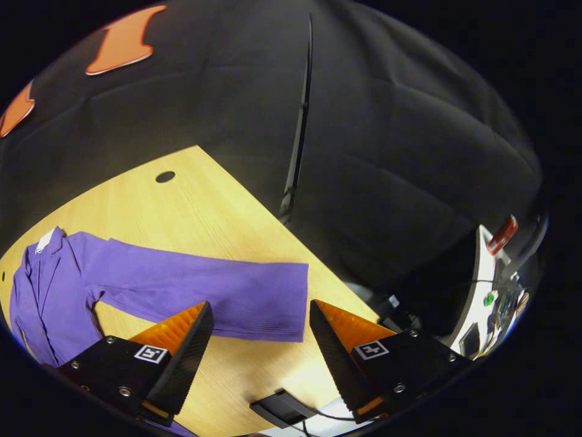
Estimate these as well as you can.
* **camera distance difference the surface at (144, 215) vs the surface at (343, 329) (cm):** 22.4
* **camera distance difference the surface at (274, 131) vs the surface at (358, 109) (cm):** 13.3
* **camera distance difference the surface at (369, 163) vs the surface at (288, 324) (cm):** 44.0
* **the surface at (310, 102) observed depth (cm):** 62.8
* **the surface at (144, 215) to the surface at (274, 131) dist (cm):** 57.4
